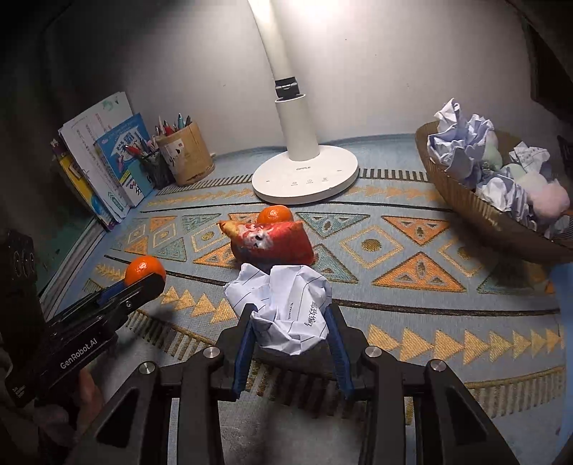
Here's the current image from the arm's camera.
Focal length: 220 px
The camera sees the spot at pixel (254, 117) at a depth of 362 mm.
The spot at pixel (239, 245) is at a depth of 197 mm.
Looking at the spot at pixel (390, 114) and the spot at pixel (403, 268), what sits nearer the lens is the spot at pixel (403, 268).
Checking the spot at pixel (390, 357) against the spot at pixel (205, 292), the farther from the camera turns out to be the spot at pixel (205, 292).
The depth of the spot at pixel (446, 283) is 155 mm.
The straight-line distance between the spot at pixel (390, 357) and the spot at pixel (446, 283) is 129 mm.
